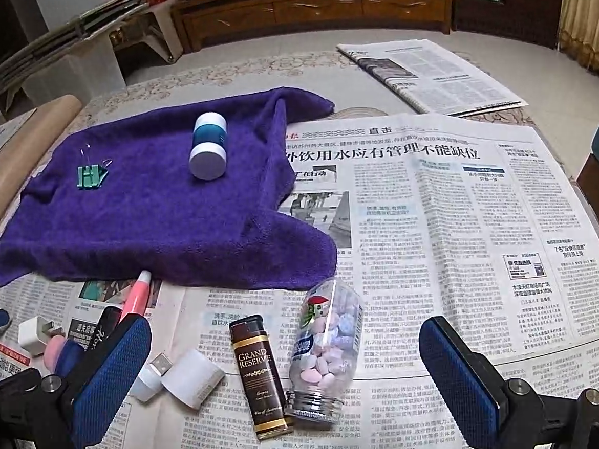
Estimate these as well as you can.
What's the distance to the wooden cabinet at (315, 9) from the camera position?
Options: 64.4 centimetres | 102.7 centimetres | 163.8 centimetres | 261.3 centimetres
163.8 centimetres
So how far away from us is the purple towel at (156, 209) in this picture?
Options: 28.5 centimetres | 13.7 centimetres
28.5 centimetres
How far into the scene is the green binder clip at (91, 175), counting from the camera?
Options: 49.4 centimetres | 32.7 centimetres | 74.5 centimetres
32.7 centimetres
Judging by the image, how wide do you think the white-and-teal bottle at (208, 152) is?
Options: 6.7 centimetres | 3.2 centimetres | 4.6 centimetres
3.2 centimetres
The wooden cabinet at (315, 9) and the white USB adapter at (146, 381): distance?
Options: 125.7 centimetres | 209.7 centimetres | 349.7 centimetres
209.7 centimetres
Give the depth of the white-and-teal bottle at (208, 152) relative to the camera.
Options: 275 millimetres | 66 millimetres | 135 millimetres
275 millimetres
